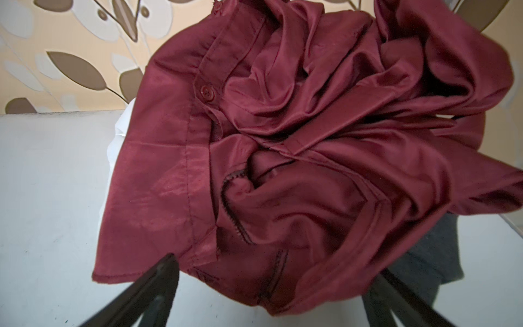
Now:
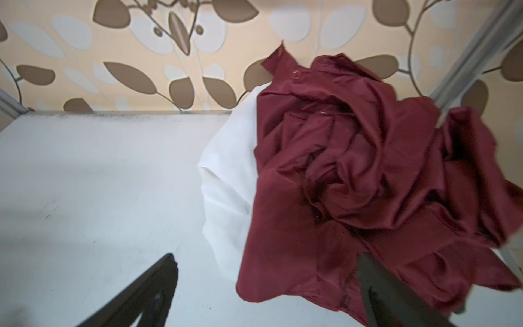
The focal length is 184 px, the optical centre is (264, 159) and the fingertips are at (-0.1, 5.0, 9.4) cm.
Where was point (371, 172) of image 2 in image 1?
[280, 51]
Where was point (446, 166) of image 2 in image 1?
[384, 45]
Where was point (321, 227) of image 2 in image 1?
[219, 142]
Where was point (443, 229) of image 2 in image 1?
[376, 90]
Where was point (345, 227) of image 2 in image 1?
[253, 140]
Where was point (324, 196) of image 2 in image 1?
[222, 98]
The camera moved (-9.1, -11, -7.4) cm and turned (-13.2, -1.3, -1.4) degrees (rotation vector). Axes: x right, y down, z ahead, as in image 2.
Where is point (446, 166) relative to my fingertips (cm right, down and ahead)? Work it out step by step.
Same point in image 1: (384, 45)
Lens distortion: small
Without the rotation = (384, 45) rotated by (13.2, 1.3, 1.4) degrees = (419, -24)
Disparity in y = -24 - 166 = -190 px
Pixels from centre = -24 - 159 = -183 px
Depth = (focal length * move down - pixels from centre * move ahead) / disparity = (184 * (-11) - (-183) * (-7.4)) / (-190) = (-2024 - 1354.2) / (-190) = -3378.2 / (-190) = 17.8 cm
Right of the camera = (x - centre x) * depth / focal length = (446 - 264) * 17.8 / 184 = 17.6 cm
Down from the camera = (y - centre y) * depth / focal length = (166 - 159) * 17.8 / 184 = 0.7 cm
From the fingertips = (right, down, depth) - fingertips = (17.6, 0.7, 17.8) - (-0.1, 5.0, 9.4) = (17.7, -4.3, 8.4) cm
If I closed now, would that point be between the fingertips? no
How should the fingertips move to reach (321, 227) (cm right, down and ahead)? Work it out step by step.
Same point in image 1: (219, 142)
Lens distortion: small
Without the rotation = (219, 142) rotated by (13.2, 1.3, 1.4) degrees = (222, 97)
Disparity in y = 97 - 227 = -130 px
Pixels from centre = 97 - 159 = -62 px
Depth = (focal length * move down - pixels from centre * move ahead) / disparity = (184 * (-11) - (-62) * (-7.4)) / (-130) = (-2024 - 458.8) / (-130) = -2482.8 / (-130) = 19.1 cm
Right of the camera ~ 6.0 cm
Down from the camera ~ 6.7 cm
From the fingertips = (right, down, depth) - fingertips = (6.0, 6.7, 19.1) - (-0.1, 5.0, 9.4) = (6.1, 1.7, 9.7) cm
If I closed now, would that point be between the fingertips? no
